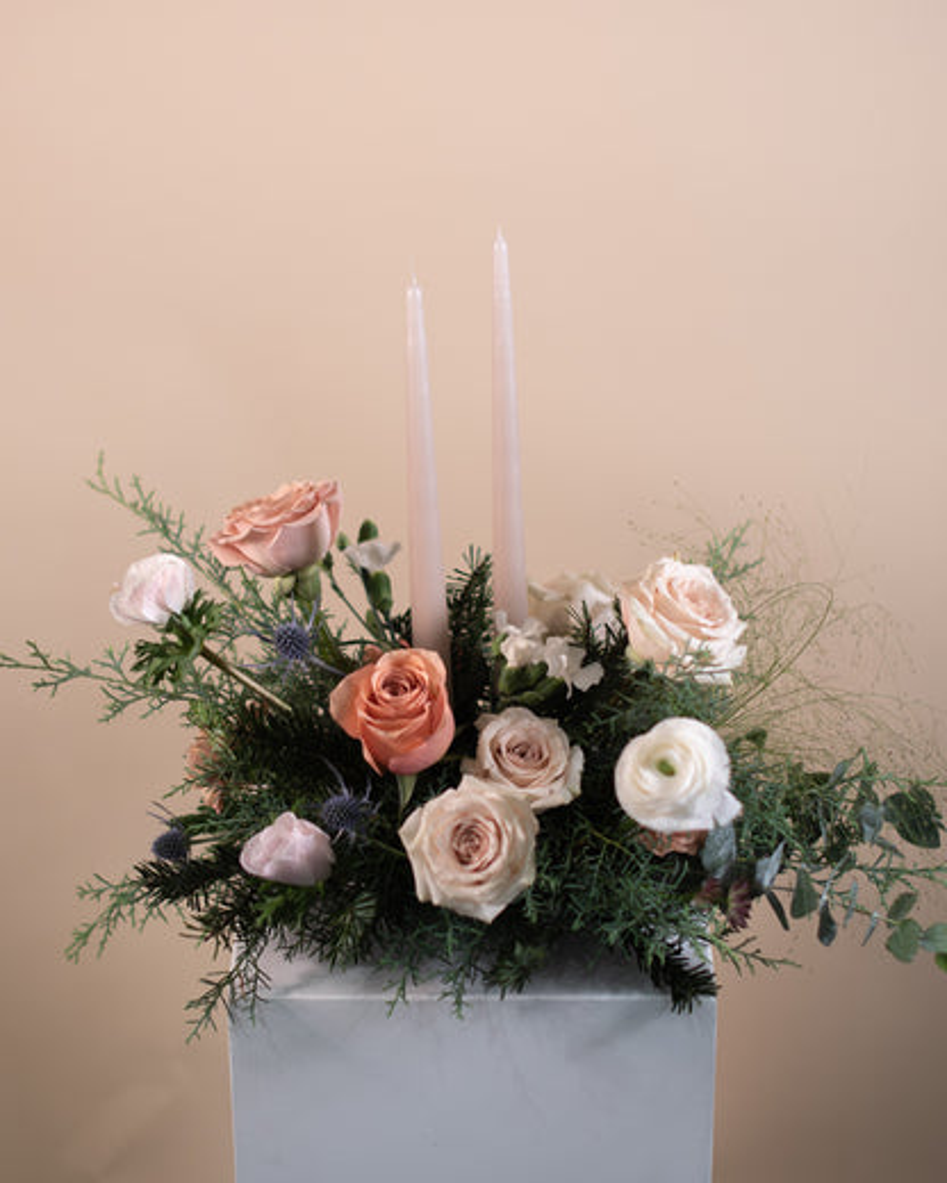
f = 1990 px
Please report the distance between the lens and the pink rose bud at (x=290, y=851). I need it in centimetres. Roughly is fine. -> 112 centimetres
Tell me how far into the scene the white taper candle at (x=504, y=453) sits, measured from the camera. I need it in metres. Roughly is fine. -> 1.19 metres
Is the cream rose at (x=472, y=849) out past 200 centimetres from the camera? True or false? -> false
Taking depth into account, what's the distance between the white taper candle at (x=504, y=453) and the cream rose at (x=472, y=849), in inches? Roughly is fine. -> 9 inches
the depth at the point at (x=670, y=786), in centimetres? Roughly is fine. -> 109 centimetres
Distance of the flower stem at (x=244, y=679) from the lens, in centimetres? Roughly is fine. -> 128 centimetres
